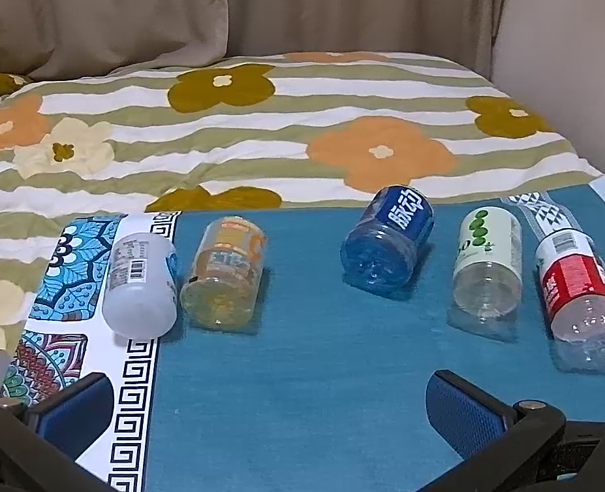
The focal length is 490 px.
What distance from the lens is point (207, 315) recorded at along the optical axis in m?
0.379

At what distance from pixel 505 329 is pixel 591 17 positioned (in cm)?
100.9

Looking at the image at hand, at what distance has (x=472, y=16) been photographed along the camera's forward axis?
4.628 feet

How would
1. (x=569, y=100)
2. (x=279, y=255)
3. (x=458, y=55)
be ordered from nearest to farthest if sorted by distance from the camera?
1. (x=279, y=255)
2. (x=569, y=100)
3. (x=458, y=55)

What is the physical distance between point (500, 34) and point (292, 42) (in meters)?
0.673

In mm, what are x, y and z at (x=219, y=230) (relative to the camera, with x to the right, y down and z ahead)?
(-68, -13, 399)

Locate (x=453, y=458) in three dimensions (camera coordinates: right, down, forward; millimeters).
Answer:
(109, 148, 310)

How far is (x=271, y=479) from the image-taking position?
0.298 meters

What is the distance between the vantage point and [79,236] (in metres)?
0.476

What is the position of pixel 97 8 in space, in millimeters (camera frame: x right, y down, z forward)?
(-585, -702, 1216)

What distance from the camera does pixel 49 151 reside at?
973 millimetres

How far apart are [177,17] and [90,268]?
3.500 ft

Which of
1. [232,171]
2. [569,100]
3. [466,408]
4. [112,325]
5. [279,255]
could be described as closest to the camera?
[466,408]

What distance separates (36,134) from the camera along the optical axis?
103.2 cm

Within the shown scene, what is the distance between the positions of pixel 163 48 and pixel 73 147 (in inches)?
19.87

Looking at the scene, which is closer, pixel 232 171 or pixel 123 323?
pixel 123 323

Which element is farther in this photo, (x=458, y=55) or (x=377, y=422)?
(x=458, y=55)

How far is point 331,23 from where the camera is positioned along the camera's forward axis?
56.05 inches

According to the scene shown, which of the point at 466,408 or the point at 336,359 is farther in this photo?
the point at 336,359

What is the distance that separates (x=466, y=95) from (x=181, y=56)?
2.590ft

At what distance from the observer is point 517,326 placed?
0.399m

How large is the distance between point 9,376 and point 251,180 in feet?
1.990

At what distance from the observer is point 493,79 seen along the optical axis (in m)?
1.475
